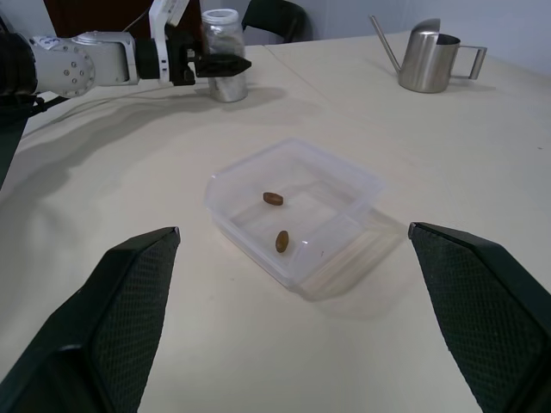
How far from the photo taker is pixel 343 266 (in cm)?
25.6

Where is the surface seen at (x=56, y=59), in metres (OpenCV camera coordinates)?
(-0.218, -0.148, 0.347)

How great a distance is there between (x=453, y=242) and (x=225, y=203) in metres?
0.242

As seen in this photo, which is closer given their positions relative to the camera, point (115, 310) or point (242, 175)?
point (115, 310)

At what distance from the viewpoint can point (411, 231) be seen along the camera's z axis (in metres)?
0.103

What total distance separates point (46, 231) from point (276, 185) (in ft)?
0.665

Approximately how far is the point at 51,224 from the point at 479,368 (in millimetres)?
318

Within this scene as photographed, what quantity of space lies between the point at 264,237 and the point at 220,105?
0.879 feet

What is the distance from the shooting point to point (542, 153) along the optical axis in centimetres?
38.2

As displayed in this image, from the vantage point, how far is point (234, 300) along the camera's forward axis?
0.760ft

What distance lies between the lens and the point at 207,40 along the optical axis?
0.437 meters

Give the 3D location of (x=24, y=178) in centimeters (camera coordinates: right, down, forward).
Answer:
(-24.5, -2.5, 33.9)

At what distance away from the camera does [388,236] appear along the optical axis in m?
0.281

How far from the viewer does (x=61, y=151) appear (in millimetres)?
380

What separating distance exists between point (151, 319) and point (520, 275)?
79 millimetres

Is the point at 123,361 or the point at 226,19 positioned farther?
the point at 226,19

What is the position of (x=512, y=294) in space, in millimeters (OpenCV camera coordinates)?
(45, 17, 62)

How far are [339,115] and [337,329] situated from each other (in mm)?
318

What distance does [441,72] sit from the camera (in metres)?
0.504

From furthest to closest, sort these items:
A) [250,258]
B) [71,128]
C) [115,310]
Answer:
[71,128]
[250,258]
[115,310]

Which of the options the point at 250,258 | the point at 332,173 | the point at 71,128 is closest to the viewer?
the point at 250,258

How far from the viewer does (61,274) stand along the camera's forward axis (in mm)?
248
